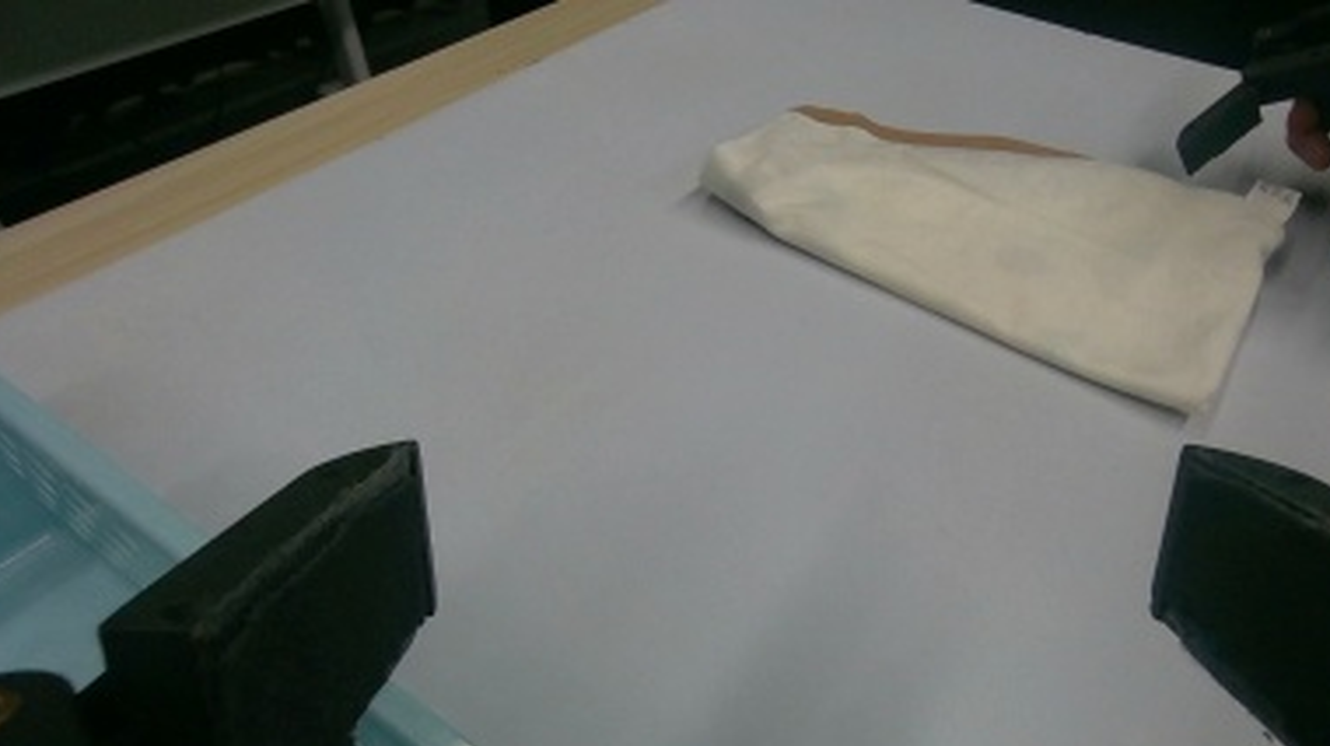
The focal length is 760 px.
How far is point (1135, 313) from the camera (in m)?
0.311
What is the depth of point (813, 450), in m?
0.264
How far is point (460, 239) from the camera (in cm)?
33.3
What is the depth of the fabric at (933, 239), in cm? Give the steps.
True span ≈ 23.5 cm
Opposite edges: (704, 188), (1247, 309)
Span in the image = sqrt((1247 - 704)^2 + (309 - 188)^2) = 556 px
Distance = focal length * true span / span in the image = 760 * 23.5 / 556 = 32.1 cm
